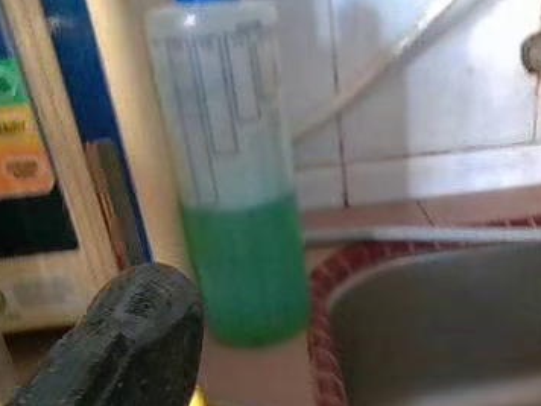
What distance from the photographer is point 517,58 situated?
47.7 centimetres

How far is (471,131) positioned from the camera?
49.6cm

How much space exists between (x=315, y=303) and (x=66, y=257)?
146mm

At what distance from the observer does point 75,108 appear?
296mm

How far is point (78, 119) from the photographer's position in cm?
29.7

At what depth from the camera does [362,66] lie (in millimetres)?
476

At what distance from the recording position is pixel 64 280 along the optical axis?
32.4cm

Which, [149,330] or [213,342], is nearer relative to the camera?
[149,330]

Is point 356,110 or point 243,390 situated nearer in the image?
point 243,390

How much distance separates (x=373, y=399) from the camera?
0.423 meters

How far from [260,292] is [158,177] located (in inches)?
3.12

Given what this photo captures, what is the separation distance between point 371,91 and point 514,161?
14.0 cm

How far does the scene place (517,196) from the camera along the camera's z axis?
1.608 feet

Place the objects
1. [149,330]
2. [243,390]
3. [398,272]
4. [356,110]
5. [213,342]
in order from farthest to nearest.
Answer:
[356,110] → [398,272] → [213,342] → [243,390] → [149,330]

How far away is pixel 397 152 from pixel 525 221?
0.119m

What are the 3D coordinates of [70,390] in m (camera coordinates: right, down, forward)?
(-0.021, 0.020, 0.067)

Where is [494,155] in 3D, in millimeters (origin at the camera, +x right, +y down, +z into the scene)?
(190, -40, 502)

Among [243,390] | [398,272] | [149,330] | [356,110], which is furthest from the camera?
[356,110]

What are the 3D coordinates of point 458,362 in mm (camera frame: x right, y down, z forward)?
(146, 126, 453)

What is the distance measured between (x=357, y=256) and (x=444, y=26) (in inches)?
7.55

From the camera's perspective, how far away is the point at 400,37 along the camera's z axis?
0.469 meters

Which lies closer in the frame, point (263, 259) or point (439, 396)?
point (263, 259)
